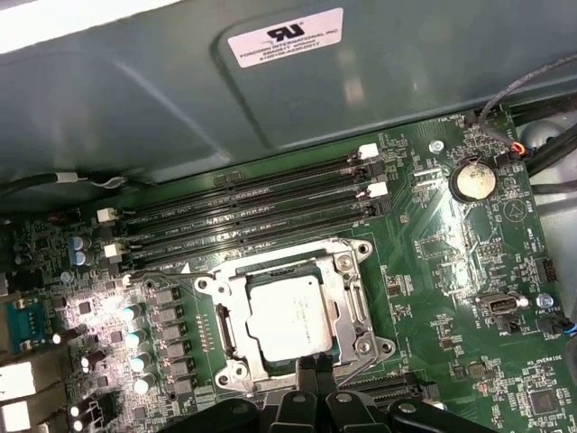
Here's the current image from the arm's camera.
Q1. Need depth of the spot at pixel <227, 152> from the camera.
Options: 378 mm | 188 mm
A1. 188 mm

Q2. Depth estimate for the cpu cover at <350, 302>, please.
Options: 193 mm | 101 mm | 53 mm
A2. 193 mm

Q3. So how far away from us is the spot at pixel <74, 292> in this picture?
Options: 124 mm | 214 mm
A3. 214 mm

Q4. The spot at pixel <237, 385> further away than the spot at pixel <123, 37>?
Options: No | Yes
A4. Yes

